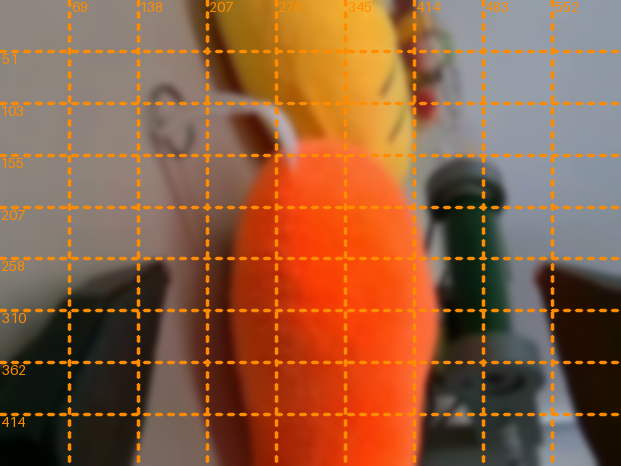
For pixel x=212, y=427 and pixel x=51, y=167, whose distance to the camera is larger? pixel x=212, y=427
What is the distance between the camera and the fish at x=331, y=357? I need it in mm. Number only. 118
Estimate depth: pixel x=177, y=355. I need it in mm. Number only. 119
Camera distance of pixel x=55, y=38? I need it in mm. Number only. 105
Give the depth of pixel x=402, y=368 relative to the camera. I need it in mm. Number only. 125
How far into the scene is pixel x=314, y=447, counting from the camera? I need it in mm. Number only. 119
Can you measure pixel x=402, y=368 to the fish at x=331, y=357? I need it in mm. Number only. 18
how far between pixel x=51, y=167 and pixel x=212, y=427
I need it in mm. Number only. 68
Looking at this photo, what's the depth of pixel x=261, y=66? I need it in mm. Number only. 160
